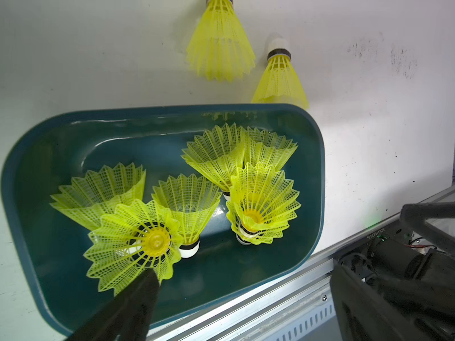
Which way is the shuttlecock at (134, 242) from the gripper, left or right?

Left

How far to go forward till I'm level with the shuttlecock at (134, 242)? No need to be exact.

6 cm

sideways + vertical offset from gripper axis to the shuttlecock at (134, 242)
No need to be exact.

Left: 10 cm, down: 4 cm

